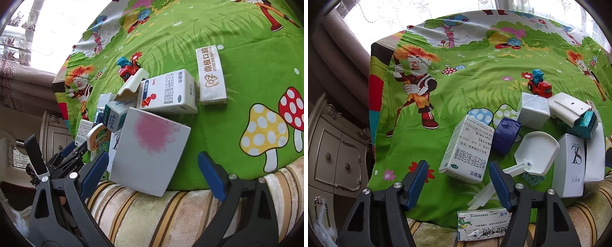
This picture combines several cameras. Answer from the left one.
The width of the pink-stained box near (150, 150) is 2.5 in.
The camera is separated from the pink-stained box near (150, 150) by 4.4 in.
